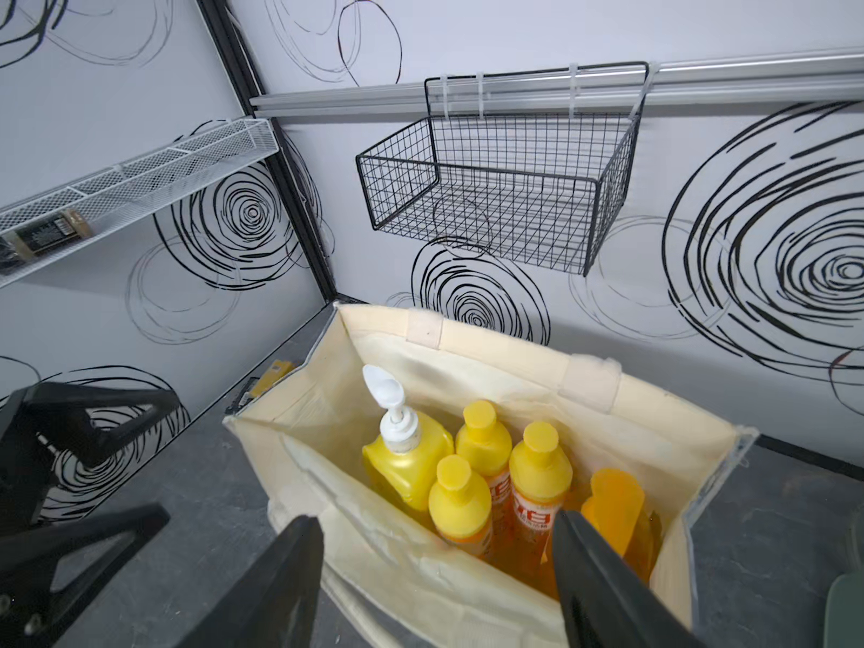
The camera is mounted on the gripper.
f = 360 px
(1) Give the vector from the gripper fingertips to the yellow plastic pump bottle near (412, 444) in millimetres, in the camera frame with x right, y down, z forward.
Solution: [-22, 49, 223]
